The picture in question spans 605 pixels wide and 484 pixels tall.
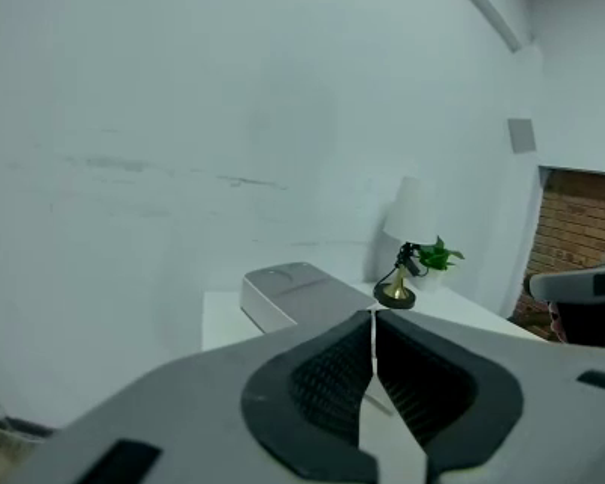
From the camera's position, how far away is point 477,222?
94.7cm

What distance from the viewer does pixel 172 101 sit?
0.446m

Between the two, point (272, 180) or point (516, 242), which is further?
point (516, 242)

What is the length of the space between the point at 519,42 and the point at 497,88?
434 millimetres

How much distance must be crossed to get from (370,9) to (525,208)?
4.288ft

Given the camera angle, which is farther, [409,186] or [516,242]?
[516,242]

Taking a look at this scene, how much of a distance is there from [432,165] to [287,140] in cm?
56.0

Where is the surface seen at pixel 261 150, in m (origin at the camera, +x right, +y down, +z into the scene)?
(-0.107, -0.221, 0.543)

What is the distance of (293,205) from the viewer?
0.616 metres

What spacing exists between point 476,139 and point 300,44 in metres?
0.873

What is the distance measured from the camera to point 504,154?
35.02 inches

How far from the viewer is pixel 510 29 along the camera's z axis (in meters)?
0.552

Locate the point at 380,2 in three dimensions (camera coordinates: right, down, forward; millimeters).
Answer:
(197, -763, 455)

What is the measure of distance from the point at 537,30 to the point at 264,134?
76.30 inches

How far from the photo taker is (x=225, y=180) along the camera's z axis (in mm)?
543

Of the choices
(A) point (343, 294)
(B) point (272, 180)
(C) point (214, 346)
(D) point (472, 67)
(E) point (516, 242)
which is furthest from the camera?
(E) point (516, 242)

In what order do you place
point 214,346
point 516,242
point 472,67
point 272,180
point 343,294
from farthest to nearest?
1. point 516,242
2. point 472,67
3. point 272,180
4. point 343,294
5. point 214,346

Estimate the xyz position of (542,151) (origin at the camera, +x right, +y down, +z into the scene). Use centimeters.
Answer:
(135.7, -48.2, 77.0)

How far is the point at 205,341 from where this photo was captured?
0.451m

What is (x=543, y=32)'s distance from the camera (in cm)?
52.7

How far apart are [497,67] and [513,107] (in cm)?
27.2

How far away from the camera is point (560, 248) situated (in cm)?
82.4

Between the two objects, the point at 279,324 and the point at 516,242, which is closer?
the point at 279,324
